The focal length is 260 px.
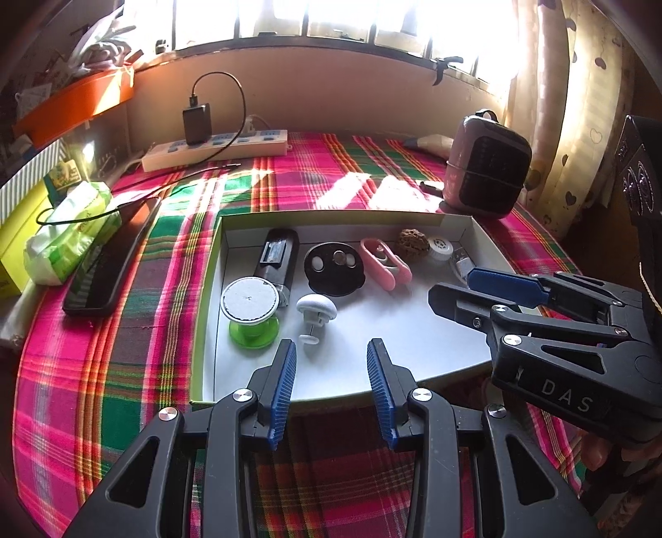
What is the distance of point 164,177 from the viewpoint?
30.6cm

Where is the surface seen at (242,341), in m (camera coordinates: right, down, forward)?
(-0.055, 0.038, 0.150)

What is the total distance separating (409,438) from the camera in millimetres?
64

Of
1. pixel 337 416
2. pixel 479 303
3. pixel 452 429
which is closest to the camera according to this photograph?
pixel 452 429

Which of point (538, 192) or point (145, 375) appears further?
point (538, 192)

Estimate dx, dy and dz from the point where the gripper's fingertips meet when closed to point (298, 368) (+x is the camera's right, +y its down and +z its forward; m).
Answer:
(-0.019, 0.018, 0.018)

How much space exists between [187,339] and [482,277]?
7.99 inches

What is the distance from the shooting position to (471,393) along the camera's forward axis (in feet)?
0.469

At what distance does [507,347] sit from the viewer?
0.226 feet

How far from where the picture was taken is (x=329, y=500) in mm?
99

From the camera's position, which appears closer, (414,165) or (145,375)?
(145,375)

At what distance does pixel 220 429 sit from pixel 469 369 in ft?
0.419

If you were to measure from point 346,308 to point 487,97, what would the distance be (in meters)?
0.686

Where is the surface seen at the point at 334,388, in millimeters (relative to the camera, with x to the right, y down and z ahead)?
(2, 64, 142)

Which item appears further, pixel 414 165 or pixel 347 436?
pixel 414 165

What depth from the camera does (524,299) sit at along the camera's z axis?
123 millimetres

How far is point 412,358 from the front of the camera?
16.0 cm

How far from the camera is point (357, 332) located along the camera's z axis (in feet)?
0.559

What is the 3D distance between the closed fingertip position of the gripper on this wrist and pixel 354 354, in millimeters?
35

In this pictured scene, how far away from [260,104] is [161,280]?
435mm

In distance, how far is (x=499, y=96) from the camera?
436mm

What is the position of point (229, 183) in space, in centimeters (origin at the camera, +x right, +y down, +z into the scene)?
(-13.0, -12.6, 29.1)

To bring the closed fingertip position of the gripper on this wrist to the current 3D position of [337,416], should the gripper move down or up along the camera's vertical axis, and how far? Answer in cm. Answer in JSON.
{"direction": "down", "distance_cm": 4.3}

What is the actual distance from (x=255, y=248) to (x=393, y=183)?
220 millimetres

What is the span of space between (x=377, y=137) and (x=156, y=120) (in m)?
0.495

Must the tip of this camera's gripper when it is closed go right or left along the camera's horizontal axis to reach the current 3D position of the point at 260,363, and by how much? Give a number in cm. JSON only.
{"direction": "left", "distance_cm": 4.3}

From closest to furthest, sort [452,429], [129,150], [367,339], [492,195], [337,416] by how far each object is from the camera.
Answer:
[452,429] < [337,416] < [367,339] < [492,195] < [129,150]
